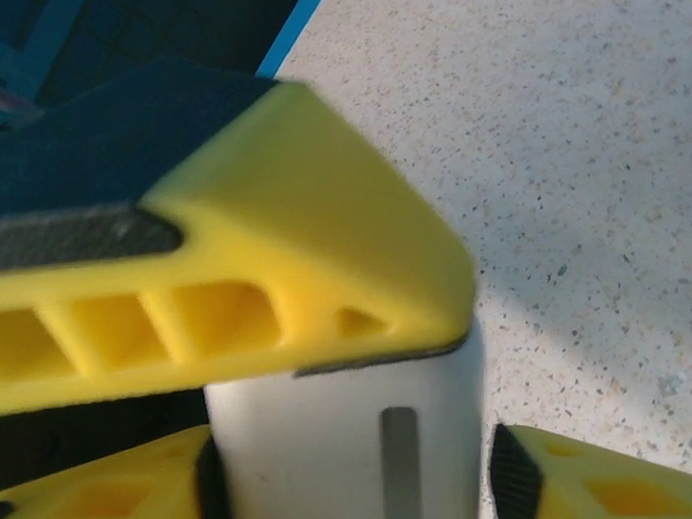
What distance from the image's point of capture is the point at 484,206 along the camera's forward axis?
262 millimetres

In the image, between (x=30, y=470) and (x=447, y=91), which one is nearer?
(x=30, y=470)

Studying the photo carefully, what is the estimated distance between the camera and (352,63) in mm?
412

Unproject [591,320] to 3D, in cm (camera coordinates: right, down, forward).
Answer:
(10.3, 2.6, 20.2)

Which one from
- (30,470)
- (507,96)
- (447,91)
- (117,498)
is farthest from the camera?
(447,91)

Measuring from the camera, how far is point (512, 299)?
23.1 cm

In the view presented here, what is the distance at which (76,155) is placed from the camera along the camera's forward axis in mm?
49

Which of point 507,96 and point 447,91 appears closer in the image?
point 507,96

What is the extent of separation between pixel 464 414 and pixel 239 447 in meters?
0.03

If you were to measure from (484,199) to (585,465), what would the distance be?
0.21 m

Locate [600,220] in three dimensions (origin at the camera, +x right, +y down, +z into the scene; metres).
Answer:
(0.113, -0.017, 0.214)

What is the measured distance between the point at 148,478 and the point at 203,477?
0.01 metres

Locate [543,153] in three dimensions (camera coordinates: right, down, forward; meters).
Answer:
(0.101, -0.054, 0.248)

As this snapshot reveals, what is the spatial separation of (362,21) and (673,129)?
0.29 m

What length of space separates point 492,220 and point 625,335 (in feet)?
0.29

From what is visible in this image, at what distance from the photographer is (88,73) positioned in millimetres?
502

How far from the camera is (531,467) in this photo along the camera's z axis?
7.4 centimetres

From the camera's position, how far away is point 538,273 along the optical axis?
22.7 centimetres

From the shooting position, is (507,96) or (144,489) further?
(507,96)

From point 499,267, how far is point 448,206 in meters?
0.05

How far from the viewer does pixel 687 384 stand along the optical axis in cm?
17.0

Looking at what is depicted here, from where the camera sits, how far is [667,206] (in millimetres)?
197

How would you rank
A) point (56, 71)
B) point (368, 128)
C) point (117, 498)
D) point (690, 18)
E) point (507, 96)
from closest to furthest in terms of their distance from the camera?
point (117, 498) < point (690, 18) < point (507, 96) < point (368, 128) < point (56, 71)
